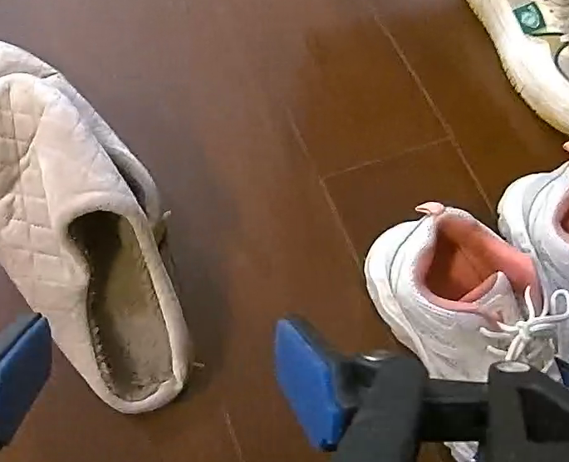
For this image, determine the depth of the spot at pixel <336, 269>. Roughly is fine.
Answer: The camera is 52 cm from the spot at pixel <336, 269>.
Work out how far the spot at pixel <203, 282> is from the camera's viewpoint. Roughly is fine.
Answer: That's 50 cm.
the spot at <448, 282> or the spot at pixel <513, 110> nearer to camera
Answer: Pretty sure it's the spot at <448, 282>.
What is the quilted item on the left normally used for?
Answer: It is worn on the foot to keep it warm and comfortable indoors.
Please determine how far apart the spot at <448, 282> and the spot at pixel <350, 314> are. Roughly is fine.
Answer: Close to 9 cm.
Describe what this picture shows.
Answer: Light-coloured footwear sits on a dark brown floor, with parts of a blue and black gripper at the bottom of the view.
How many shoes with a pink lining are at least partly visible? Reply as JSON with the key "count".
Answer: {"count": 2}
